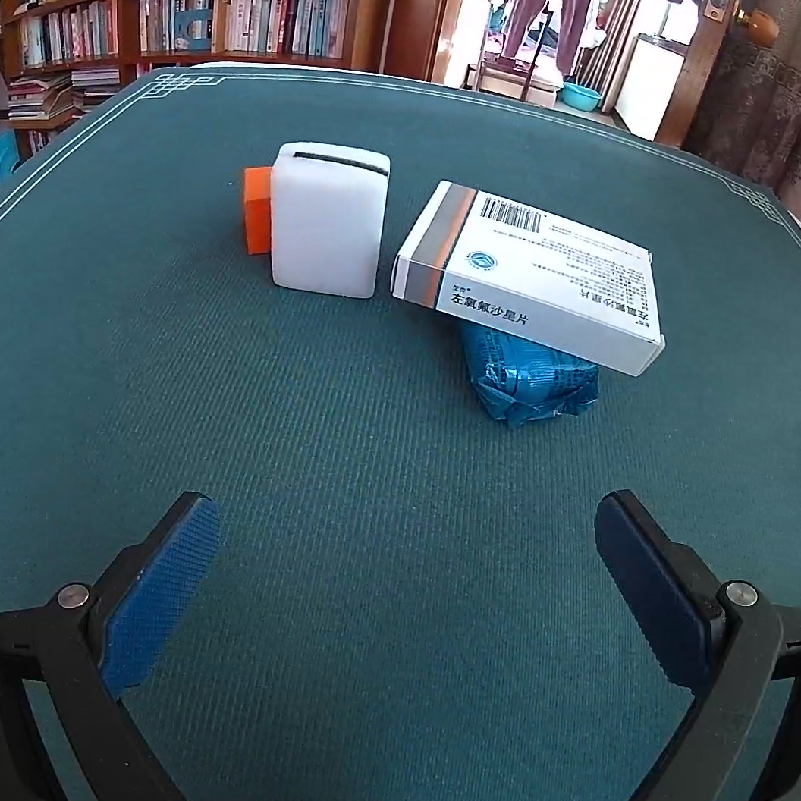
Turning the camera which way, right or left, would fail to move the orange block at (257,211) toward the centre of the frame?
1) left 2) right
2) right
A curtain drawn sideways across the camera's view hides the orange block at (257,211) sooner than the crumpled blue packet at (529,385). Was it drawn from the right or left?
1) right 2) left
2) left
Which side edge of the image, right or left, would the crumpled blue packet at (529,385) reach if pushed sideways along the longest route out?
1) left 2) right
1) left
